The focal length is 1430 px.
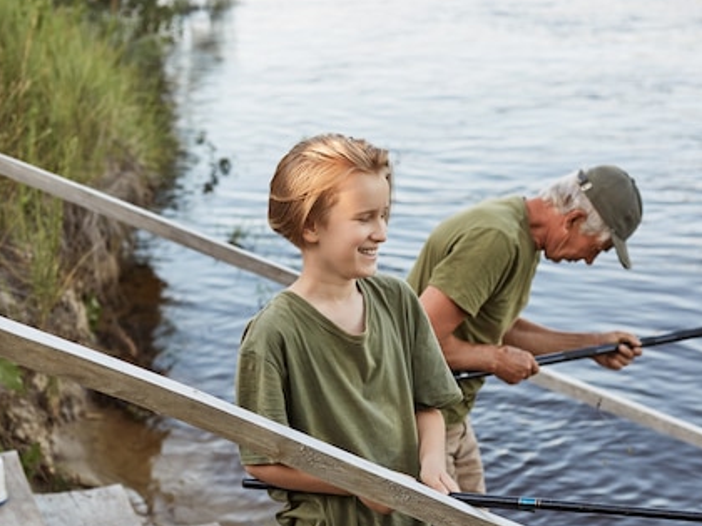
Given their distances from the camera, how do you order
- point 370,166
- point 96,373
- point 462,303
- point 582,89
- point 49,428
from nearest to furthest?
point 96,373 < point 370,166 < point 462,303 < point 49,428 < point 582,89

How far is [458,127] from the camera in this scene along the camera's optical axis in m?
14.0

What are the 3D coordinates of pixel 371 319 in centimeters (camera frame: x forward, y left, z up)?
(307, -4, -12)

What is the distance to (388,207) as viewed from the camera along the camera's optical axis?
10.2ft

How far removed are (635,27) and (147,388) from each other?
1750cm

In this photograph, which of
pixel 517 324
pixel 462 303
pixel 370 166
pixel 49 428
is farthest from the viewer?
pixel 49 428

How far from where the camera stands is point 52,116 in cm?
783

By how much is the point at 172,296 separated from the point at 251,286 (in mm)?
590

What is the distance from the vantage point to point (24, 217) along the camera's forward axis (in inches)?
265

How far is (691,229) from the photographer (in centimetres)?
1006

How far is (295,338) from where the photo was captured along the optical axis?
296 centimetres

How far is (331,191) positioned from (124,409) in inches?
171

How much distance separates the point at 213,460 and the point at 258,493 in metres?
0.41

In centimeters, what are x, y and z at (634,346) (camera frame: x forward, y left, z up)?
(457, -91, -27)

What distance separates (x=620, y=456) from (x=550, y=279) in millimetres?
2833

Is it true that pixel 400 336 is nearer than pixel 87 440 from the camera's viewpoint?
Yes

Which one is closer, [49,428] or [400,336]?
[400,336]

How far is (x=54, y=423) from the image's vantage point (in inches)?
248

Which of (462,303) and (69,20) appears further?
(69,20)

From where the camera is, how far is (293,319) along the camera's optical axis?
2982 millimetres

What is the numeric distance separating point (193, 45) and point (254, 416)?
1876 centimetres

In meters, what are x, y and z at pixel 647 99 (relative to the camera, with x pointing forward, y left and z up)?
(14.40, -2.98, 1.64)

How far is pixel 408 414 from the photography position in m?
3.14
